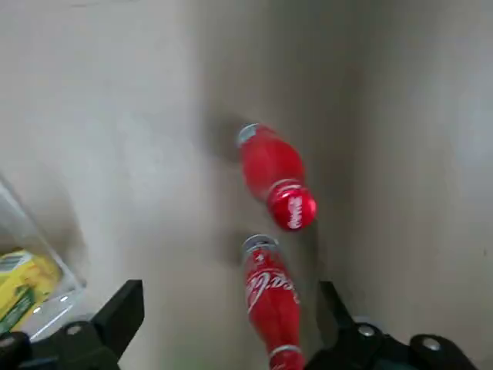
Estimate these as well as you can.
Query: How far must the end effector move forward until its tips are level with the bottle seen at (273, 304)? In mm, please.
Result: 118mm
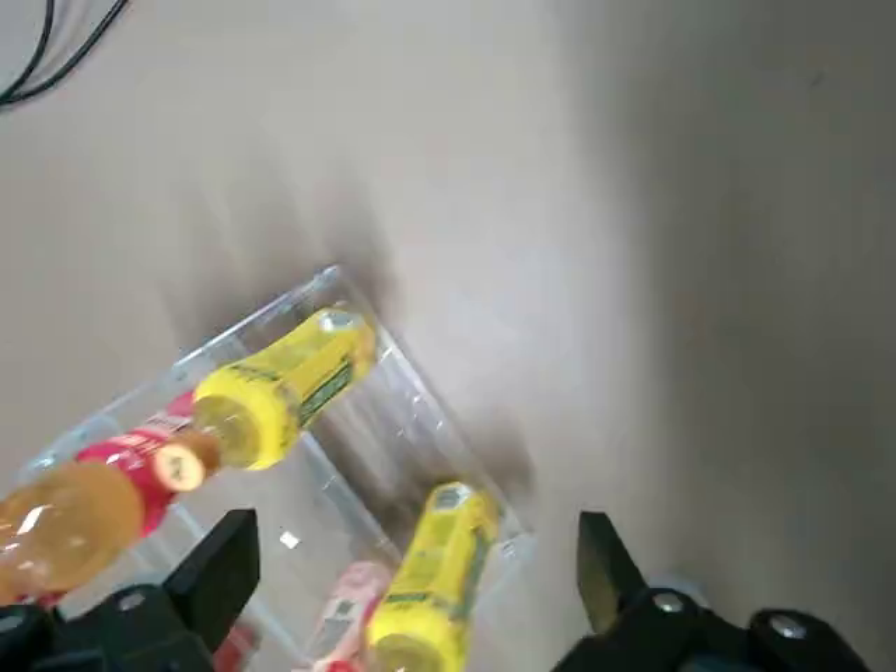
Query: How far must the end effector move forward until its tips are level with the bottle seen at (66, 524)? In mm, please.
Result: 120mm
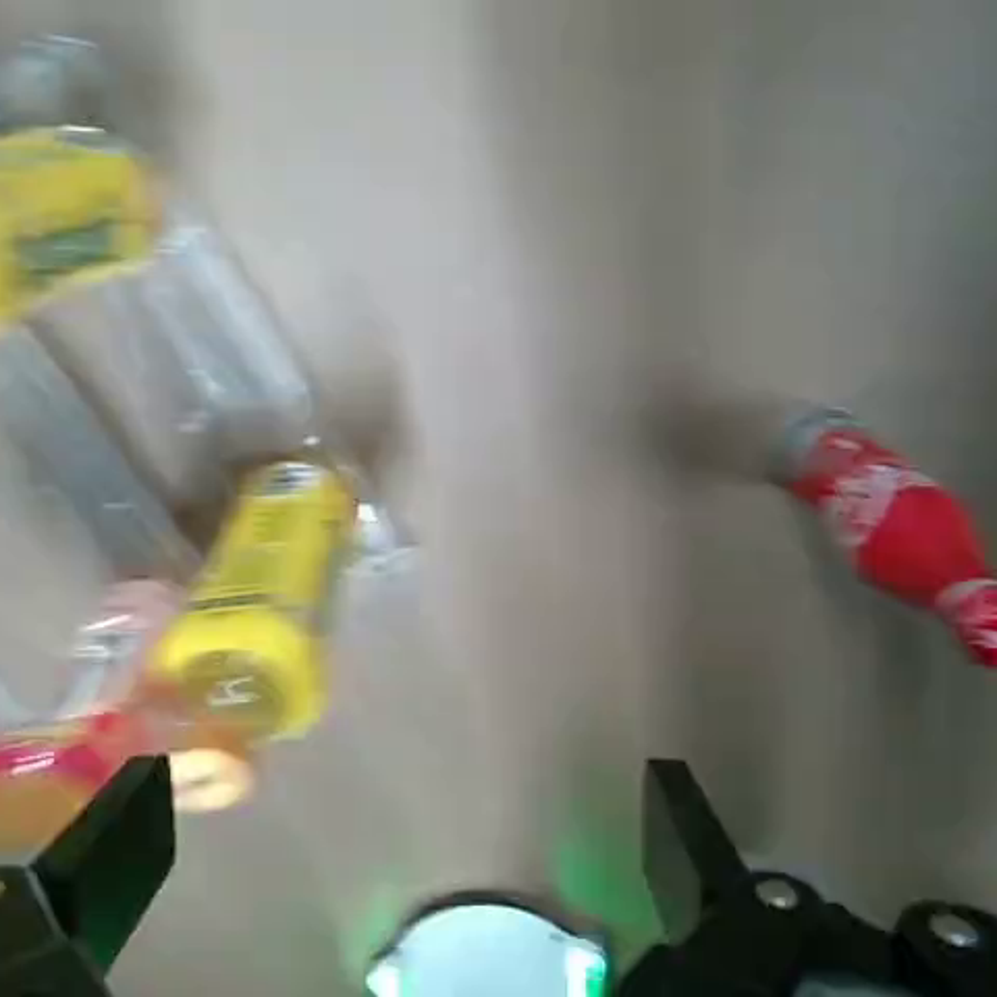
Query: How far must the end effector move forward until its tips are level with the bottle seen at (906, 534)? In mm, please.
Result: 181mm
